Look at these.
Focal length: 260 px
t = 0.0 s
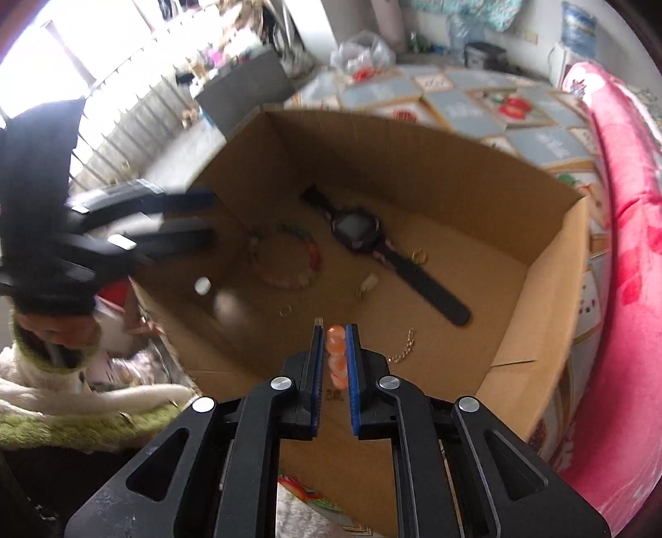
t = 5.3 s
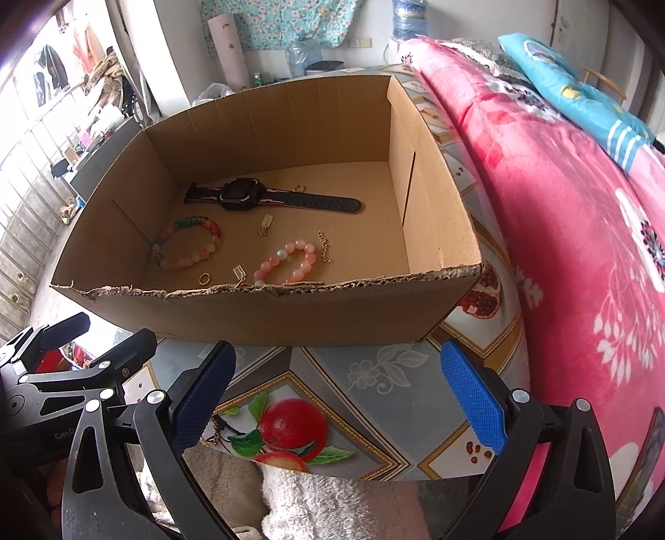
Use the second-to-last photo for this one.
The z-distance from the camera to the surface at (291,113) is 17.0 centimetres.
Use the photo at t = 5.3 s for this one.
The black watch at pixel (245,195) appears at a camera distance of 24.8 centimetres.
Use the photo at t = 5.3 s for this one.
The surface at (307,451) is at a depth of 14.5 centimetres.
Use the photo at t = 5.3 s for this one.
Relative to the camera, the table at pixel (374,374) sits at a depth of 16.9 centimetres.
